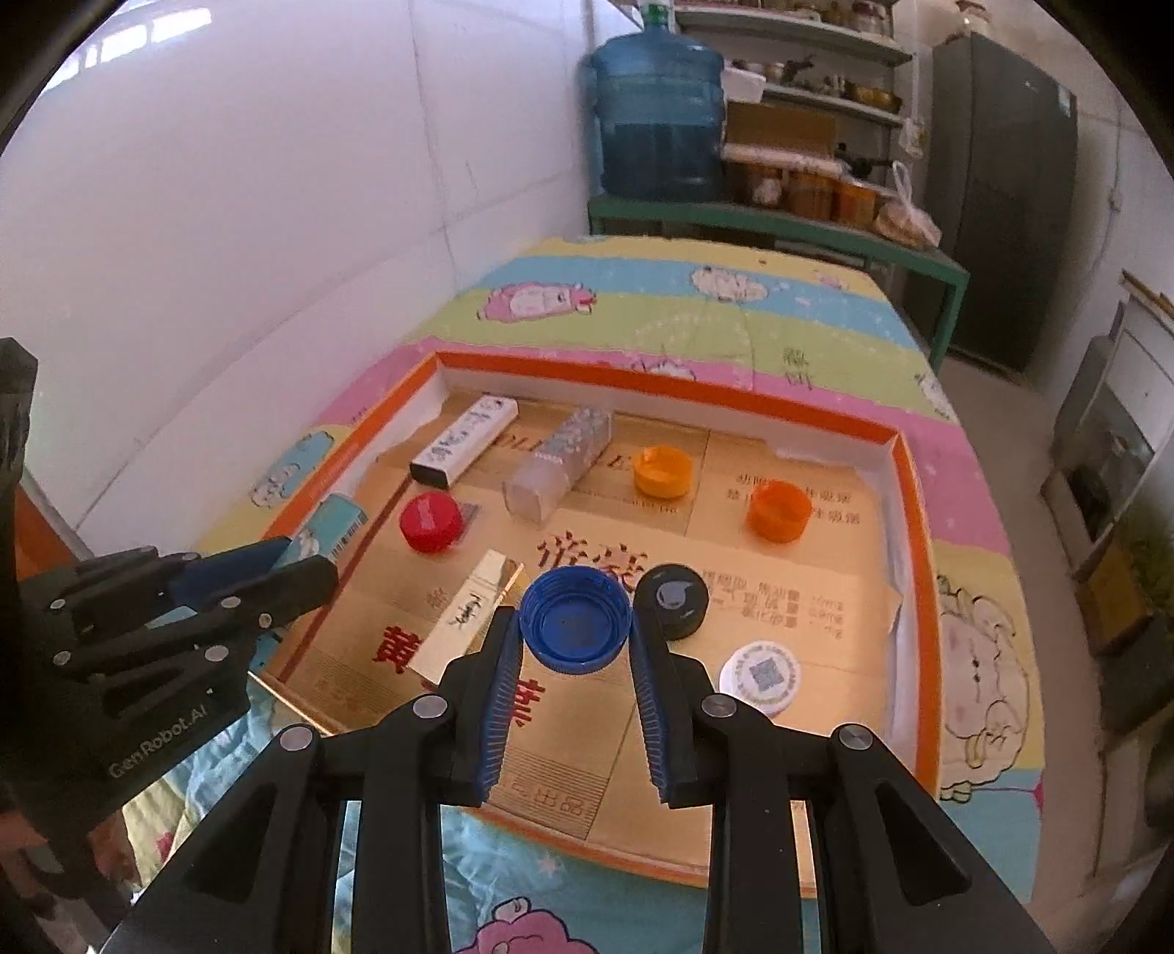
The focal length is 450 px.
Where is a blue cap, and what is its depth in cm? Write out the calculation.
Position in the image: (576, 618)
Endpoints: (563, 566), (590, 673)
Apparent size = sqrt((590 - 563)^2 + (673 - 566)^2) = 110 px
Actual size: about 3.1 cm
Depth = focal length * actual size / apparent size = 450 * 3.1 / 110 = 12.7 cm
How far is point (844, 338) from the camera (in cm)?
34.8
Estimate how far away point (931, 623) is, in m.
0.134
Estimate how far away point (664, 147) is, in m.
0.687
